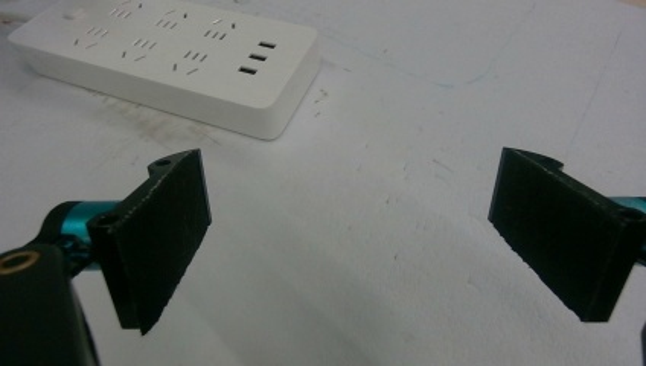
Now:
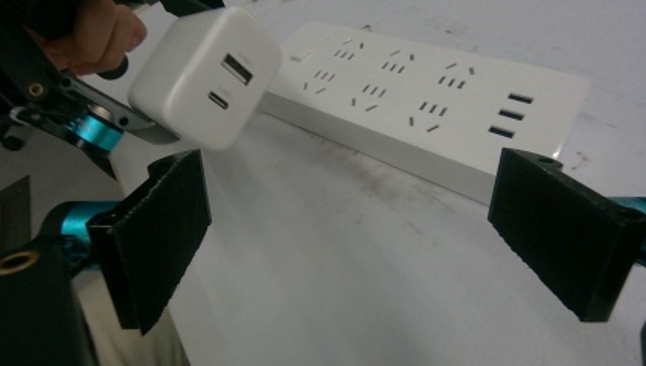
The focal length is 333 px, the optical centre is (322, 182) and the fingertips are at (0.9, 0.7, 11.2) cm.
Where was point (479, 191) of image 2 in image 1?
[236, 122]
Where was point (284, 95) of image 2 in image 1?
[51, 50]
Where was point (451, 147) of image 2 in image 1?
[206, 85]
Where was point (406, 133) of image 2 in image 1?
[168, 77]
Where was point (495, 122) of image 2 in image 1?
[244, 64]
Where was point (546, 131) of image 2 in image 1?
[280, 68]
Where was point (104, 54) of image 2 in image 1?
out of view
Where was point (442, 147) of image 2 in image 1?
[198, 85]
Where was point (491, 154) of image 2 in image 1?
[240, 89]
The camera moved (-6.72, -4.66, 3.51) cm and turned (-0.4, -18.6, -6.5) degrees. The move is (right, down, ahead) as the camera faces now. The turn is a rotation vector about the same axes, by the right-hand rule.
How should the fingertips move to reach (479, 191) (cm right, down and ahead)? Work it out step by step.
Same point in image 1: (236, 122)
Lens distortion: small
Corrected for the turn = (236, 122) rotated by (0.4, 18.6, 6.5) degrees = (353, 118)
Shift in x = 353 - 479 = -126 px
Pixels from centre = 353 - 322 = 31 px
Depth = (focal length * move right - pixels from centre * move ahead) / shift = (333 * (-6.72) - 31 * 3.51) / (-126) = (-2237.76 - 108.81) / (-126) = -2346.57 / (-126) = 18.6 cm
Right of the camera = (x - centre x) * depth / focal length = (479 - 322) * 18.6 / 333 = 8.8 cm
Down from the camera = (y - centre y) * depth / focal length = (191 - 182) * 18.6 / 333 = 0.5 cm
From the fingertips = (right, down, depth) - fingertips = (8.8, 0.5, 18.6) - (0.9, 0.7, 11.2) = (7.9, -0.2, 7.4) cm
Between the fingers? no
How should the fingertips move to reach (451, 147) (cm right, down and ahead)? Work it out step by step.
Same point in image 1: (206, 85)
Lens distortion: small
Corrected for the turn = (206, 85) rotated by (0.4, 18.6, 6.5) degrees = (329, 82)
Shift in x = 329 - 451 = -122 px
Pixels from centre = 329 - 322 = 7 px
Depth = (focal length * move right - pixels from centre * move ahead) / shift = (333 * (-6.72) - 7 * 3.51) / (-122) = (-2237.76 - 24.57) / (-122) = -2262.33 / (-122) = 18.5 cm
Right of the camera = (x - centre x) * depth / focal length = (451 - 322) * 18.5 / 333 = 7.2 cm
Down from the camera = (y - centre y) * depth / focal length = (147 - 182) * 18.5 / 333 = -1.9 cm
From the fingertips = (right, down, depth) - fingertips = (7.2, -1.9, 18.5) - (0.9, 0.7, 11.2) = (6.3, -2.6, 7.3) cm
Between the fingers? no
